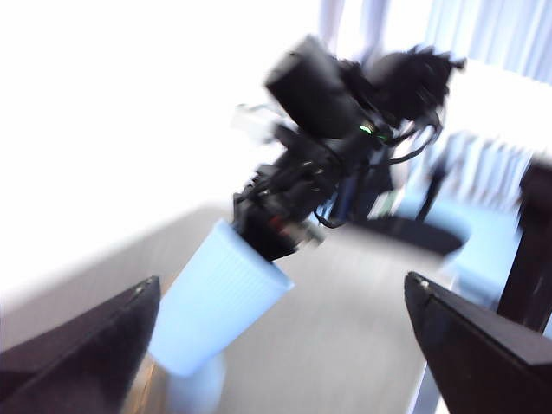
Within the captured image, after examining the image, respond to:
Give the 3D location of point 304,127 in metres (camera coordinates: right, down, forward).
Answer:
(0.024, -0.068, 0.336)

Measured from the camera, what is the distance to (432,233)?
1748 mm

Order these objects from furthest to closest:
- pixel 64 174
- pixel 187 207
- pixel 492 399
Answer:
1. pixel 187 207
2. pixel 64 174
3. pixel 492 399

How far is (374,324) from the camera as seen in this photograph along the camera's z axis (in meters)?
0.78

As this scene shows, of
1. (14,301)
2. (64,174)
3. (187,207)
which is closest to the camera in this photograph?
(14,301)

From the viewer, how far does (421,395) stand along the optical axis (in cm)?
63.7

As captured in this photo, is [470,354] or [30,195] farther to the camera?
[30,195]

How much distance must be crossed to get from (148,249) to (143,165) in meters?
0.23

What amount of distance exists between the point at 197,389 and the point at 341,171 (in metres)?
0.39

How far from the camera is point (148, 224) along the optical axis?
1074 mm

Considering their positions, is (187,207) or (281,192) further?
(187,207)

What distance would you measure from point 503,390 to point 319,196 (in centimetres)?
27.4

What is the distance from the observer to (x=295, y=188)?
34.4cm

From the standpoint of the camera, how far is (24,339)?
70.5 cm

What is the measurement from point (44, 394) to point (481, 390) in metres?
0.10

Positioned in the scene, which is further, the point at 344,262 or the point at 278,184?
the point at 344,262

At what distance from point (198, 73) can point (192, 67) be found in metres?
0.03

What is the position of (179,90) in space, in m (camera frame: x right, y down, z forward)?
(-0.263, -0.319, 1.085)

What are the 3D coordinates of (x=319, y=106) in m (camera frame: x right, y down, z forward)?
(0.035, -0.082, 0.321)

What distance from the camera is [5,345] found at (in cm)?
69.3

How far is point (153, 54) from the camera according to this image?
0.98 metres

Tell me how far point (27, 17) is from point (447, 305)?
865 millimetres

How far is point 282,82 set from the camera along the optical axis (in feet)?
1.01
